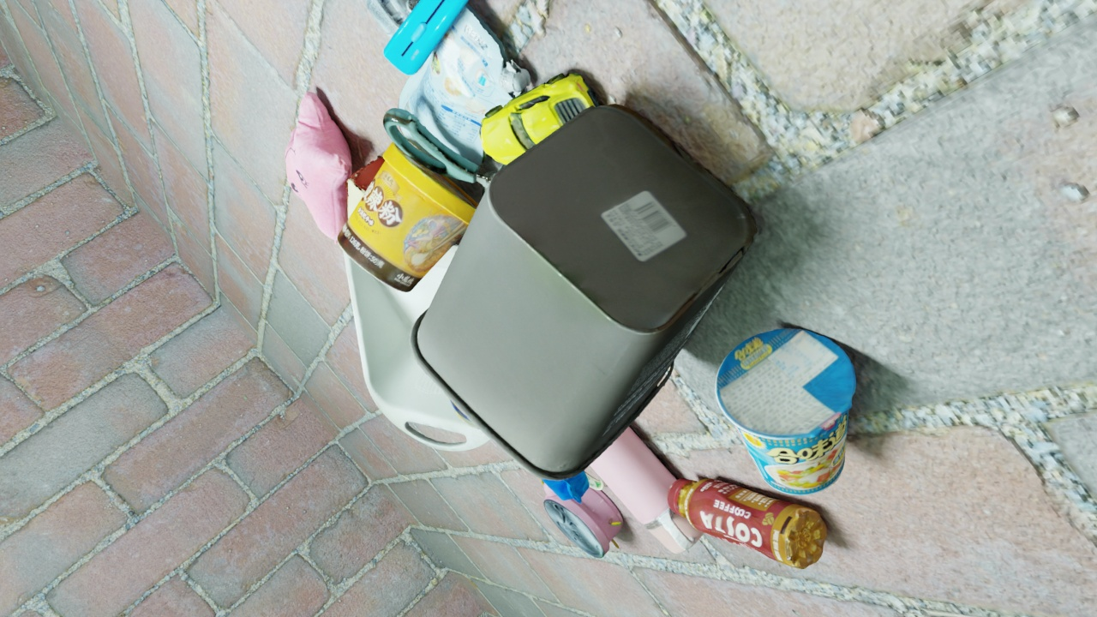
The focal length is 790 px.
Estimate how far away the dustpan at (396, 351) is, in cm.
95.7
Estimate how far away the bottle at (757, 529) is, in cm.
79.9
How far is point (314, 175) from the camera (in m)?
0.958
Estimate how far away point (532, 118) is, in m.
0.595
